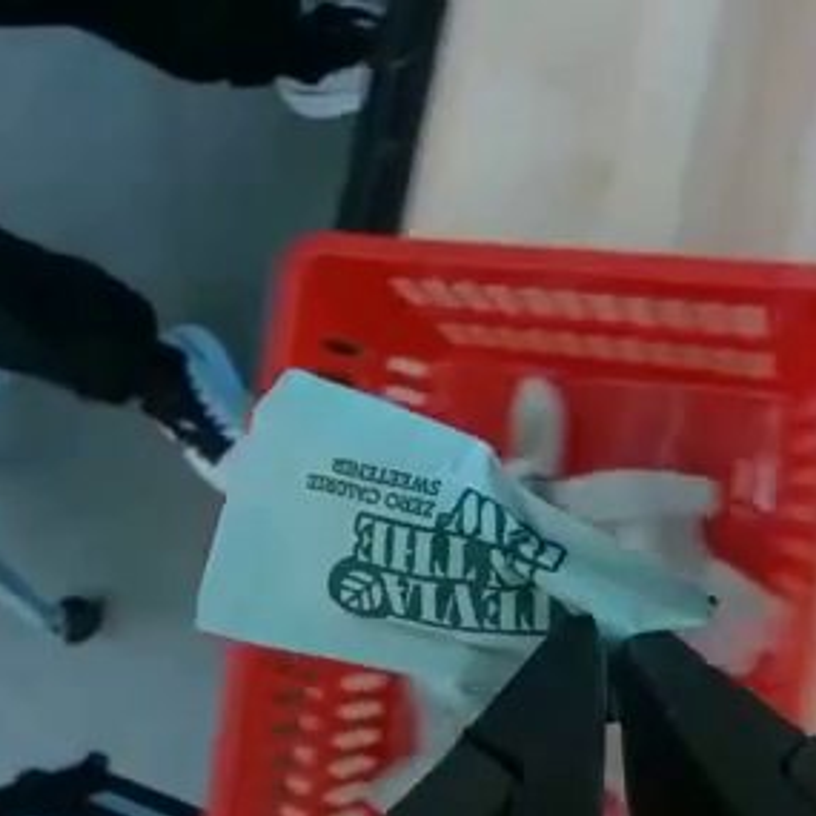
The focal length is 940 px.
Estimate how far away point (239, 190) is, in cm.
117.4
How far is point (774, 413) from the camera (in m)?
0.208
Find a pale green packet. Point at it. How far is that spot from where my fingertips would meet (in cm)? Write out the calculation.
Where the fingertips would meet: at (632, 668), depth: about 10.9 cm
Pale green packet: at (396, 562), depth: about 11.3 cm
Ahead = object depth - fingertip depth = 11.3 - 10.9 = 0.4 cm
Right of the fingertips: about -2.8 cm
Down from the fingertips: about -1.2 cm
Total distance = sqrt(ahead^2 + right^2 + down^2) = sqrt(0.4^2 + (-2.8)^2 + (-1.2)^2) = 3.1 cm
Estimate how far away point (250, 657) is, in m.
0.191
